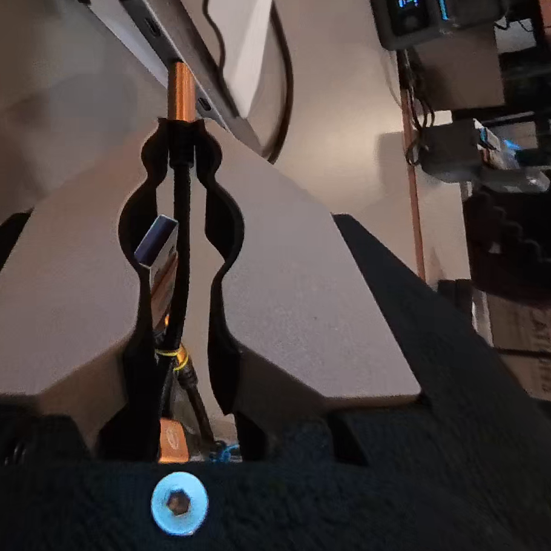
[request] From the camera's point of view, how much farther is point (x=376, y=144) than point (x=171, y=465)?
[reply] 33.7 cm
[request] Estimate the camera's range to point (x=502, y=56).
[reply] 184.1 cm
[request] distance from camera to point (x=113, y=67)?
[reply] 16.8 cm
